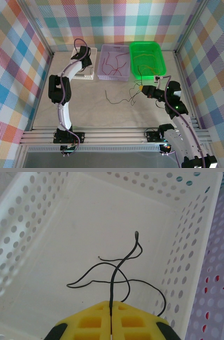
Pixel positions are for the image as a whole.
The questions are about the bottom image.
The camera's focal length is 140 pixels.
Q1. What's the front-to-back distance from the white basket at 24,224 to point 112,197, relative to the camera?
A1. 5.9cm.

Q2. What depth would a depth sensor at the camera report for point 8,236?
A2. 15.6cm.

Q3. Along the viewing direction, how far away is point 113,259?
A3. 20.9cm.

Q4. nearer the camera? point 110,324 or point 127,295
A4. Point 110,324.

